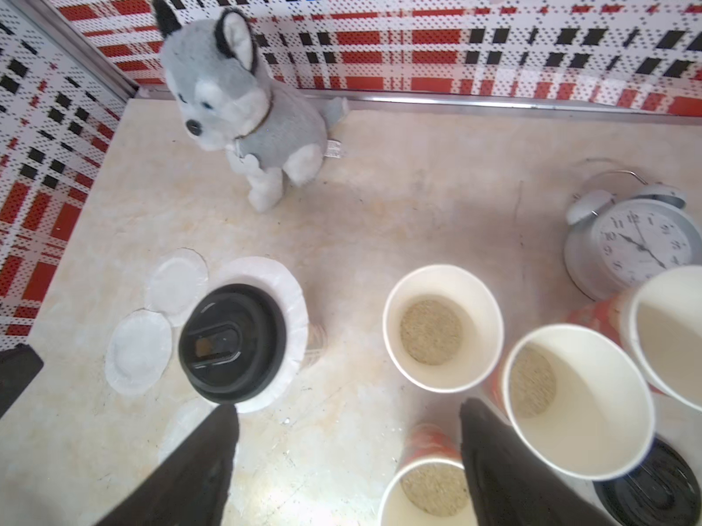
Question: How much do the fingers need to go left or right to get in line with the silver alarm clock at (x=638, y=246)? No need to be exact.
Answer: 31 cm right

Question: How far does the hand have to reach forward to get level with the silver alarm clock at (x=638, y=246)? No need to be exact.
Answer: 23 cm

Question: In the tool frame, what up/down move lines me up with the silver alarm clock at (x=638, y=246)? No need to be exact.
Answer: 4 cm down

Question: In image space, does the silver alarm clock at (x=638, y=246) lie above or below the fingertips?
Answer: above

